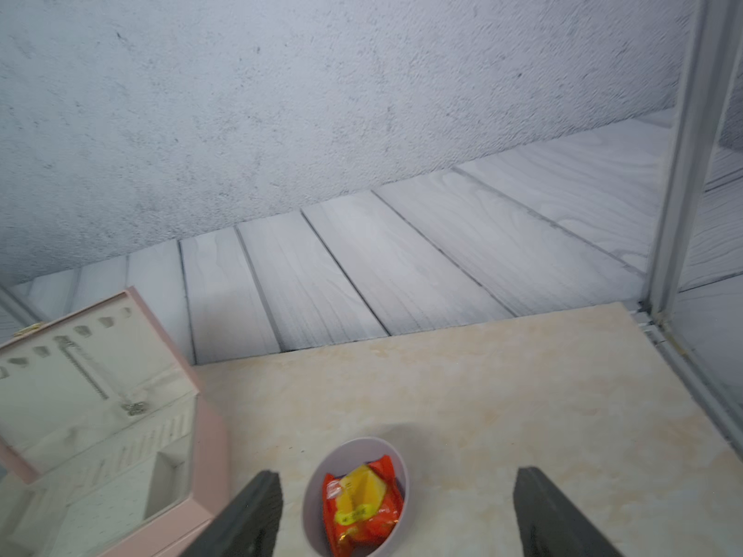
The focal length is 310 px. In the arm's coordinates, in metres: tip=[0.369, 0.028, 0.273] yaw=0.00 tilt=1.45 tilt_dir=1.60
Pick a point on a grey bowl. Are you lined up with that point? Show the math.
Grey bowl: pixel (313, 507)
Where the gripper would land if it went straight down: below the image
Offset right in the image ~ -0.148 m
Offset up in the image ~ 0.100 m
Image right, in the arm's axes = (cos(yaw), sin(yaw)) = (cos(0.00), sin(0.00)) = (1.000, 0.000)
Image up, in the arm's axes = (-sin(yaw), cos(yaw)) = (0.000, 1.000)
Move = offset right * image right + offset up * image up = -0.148 * (1.000, 0.000) + 0.100 * (0.000, 1.000) = (-0.148, 0.100) m
New position = tip + move = (0.369, 0.028) + (-0.148, 0.100) = (0.221, 0.128) m
Distance to move = sqrt((-0.148)**2 + 0.100**2) = 0.179 m
Lined up (within 0.02 m)? 0.179 >= 0.02, so no
